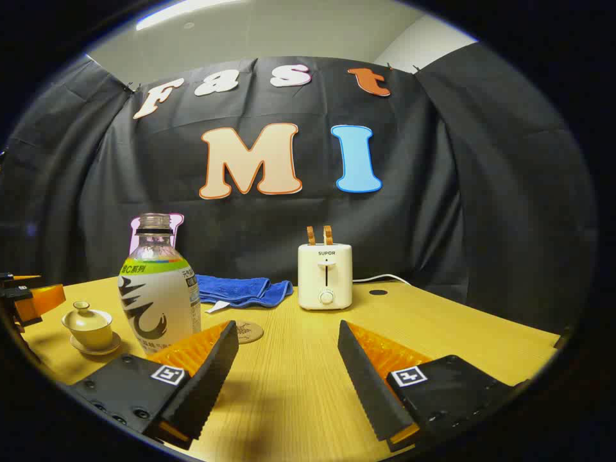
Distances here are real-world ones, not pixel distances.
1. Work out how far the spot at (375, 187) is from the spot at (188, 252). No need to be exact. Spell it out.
seventy-five centimetres
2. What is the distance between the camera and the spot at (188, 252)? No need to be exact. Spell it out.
sixty-seven centimetres
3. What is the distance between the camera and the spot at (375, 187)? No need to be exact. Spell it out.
seventy-three centimetres
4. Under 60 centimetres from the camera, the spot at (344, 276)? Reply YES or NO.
YES
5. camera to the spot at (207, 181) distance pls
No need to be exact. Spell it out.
sixty-seven centimetres
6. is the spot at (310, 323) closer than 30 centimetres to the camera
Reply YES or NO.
NO
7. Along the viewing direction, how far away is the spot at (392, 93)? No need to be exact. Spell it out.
seventy-three centimetres
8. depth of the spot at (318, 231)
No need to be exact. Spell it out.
seventy-three centimetres
